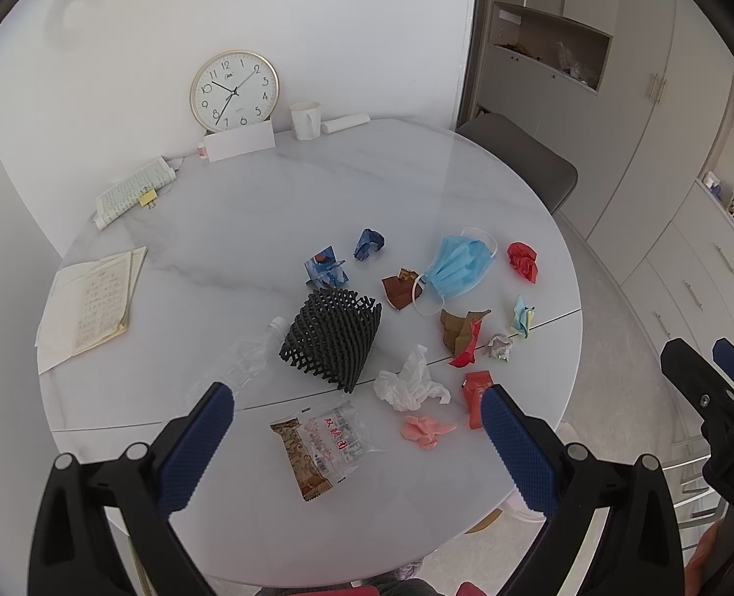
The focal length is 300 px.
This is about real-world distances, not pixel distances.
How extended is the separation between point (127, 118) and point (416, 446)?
3.446 ft

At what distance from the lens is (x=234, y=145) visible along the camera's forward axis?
2.280 ft

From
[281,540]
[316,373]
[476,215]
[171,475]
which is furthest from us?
[476,215]

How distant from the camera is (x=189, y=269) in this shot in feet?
1.59

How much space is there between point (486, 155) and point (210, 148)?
77.4 centimetres

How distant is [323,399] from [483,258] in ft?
1.12

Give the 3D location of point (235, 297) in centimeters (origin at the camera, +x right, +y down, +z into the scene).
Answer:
(-20.9, -0.1, 45.2)

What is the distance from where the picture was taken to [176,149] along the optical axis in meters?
0.71

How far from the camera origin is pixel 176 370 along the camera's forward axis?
374 millimetres

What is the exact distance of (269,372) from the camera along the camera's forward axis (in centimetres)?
38.3

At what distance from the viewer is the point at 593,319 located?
1349 millimetres

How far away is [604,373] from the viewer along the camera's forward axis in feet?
3.82

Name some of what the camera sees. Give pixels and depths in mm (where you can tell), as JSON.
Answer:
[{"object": "round white marble desk", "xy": [263, 222], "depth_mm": 554}, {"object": "pink scrap", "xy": [426, 428], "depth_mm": 326}, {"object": "clear plastic bottle", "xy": [244, 360]}, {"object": "snack wrapper", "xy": [325, 442], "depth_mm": 288}, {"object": "crumpled white tissue", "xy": [409, 380], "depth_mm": 361}, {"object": "black foam mesh sleeve", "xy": [332, 338]}]

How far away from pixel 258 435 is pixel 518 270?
48.6 cm

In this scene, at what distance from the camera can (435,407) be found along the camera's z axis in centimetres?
36.6

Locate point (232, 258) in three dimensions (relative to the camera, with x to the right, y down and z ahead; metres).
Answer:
(-0.237, -0.072, 0.499)

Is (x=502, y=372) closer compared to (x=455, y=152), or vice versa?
(x=502, y=372)

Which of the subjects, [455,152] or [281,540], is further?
[455,152]
